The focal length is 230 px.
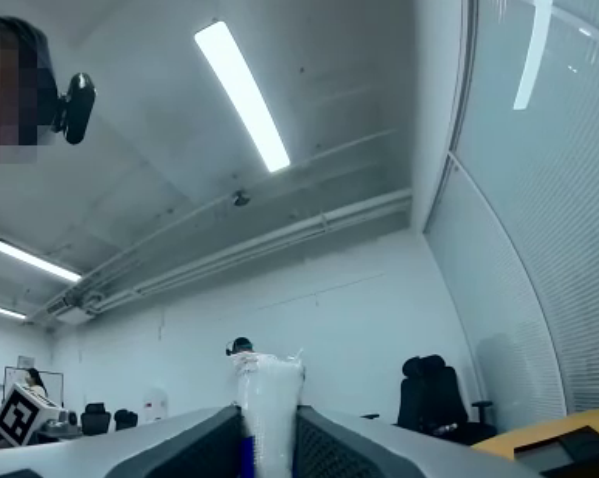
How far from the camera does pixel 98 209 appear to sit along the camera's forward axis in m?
2.68

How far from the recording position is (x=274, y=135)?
179.5cm

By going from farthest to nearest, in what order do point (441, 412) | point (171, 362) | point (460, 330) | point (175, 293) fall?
point (175, 293) → point (171, 362) → point (460, 330) → point (441, 412)

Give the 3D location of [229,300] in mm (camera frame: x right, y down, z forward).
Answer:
(-934, 815, 2979)

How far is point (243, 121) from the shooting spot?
5.397ft

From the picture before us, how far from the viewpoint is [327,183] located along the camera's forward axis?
319.3cm

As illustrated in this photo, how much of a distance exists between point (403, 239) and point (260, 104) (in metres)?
2.15

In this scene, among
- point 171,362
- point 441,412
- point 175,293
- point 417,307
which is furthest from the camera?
point 175,293

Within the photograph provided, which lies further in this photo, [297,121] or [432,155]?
[297,121]

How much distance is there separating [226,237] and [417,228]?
2.41 metres

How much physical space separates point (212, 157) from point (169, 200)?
912 millimetres

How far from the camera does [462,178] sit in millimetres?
1571

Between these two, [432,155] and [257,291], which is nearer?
[432,155]

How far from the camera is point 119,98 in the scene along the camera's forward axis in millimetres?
1874

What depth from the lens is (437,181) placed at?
6.142ft

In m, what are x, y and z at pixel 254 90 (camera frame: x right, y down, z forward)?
(-0.268, -1.002, 1.492)

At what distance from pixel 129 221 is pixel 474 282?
13.738 feet

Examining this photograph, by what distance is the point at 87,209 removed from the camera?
2.61 m

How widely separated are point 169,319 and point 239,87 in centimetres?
317.0

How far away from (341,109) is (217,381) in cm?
348.5

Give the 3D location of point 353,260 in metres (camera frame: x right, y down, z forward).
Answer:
(0.657, 0.248, 2.845)

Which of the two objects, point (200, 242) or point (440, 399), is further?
point (200, 242)

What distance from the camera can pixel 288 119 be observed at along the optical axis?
2.54 metres
